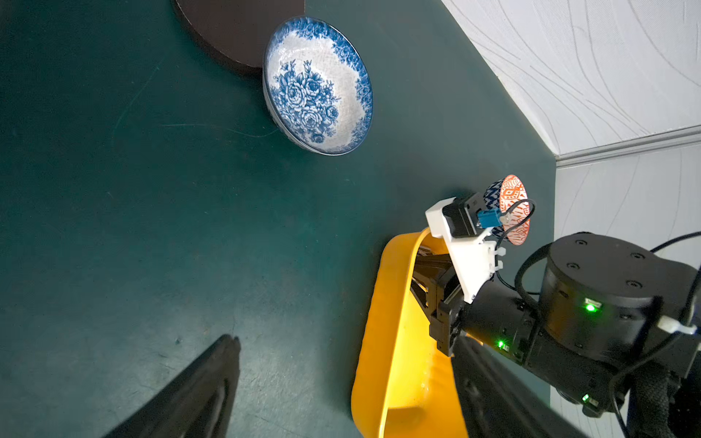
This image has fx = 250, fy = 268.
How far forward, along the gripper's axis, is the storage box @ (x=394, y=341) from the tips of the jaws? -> 3.8 inches
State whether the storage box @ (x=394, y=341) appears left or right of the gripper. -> right
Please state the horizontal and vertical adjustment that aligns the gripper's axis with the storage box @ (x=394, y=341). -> right: 1.8 inches, down: 4.8 inches
